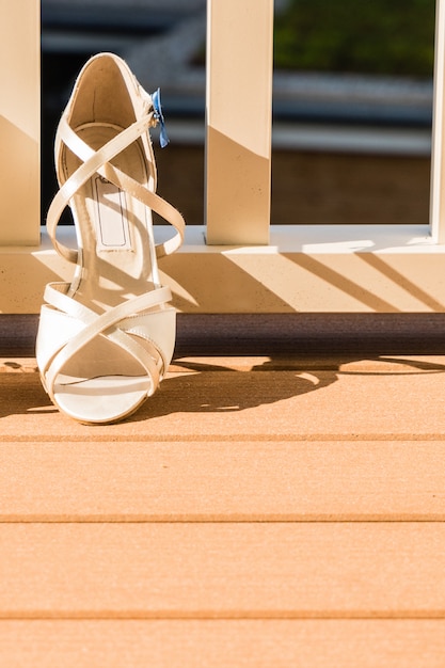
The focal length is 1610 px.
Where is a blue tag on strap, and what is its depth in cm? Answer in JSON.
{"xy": [159, 117], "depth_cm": 97.5}
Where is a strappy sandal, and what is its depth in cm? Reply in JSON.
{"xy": [110, 252], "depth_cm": 101.7}
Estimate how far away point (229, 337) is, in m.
1.118
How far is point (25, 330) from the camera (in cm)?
112.6
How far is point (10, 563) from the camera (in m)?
0.757
